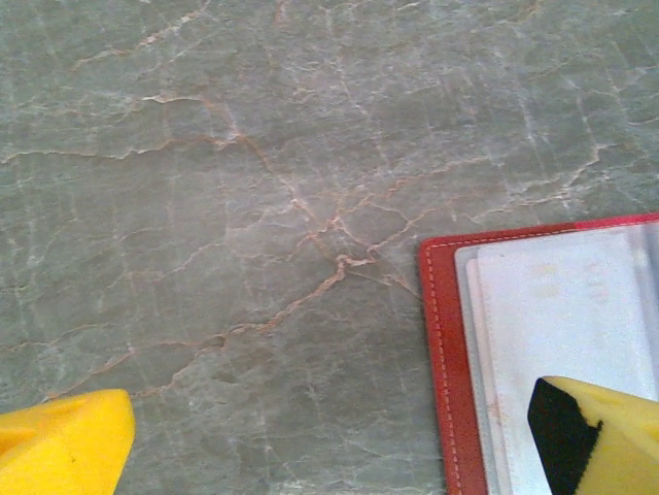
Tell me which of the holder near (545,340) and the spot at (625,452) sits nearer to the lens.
The spot at (625,452)
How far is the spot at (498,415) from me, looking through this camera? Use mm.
149 millimeters
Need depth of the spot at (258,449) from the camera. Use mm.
153 millimeters
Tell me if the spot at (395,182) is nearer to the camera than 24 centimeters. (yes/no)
Yes
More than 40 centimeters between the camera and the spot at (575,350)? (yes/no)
No
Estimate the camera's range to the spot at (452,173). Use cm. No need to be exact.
16 centimeters
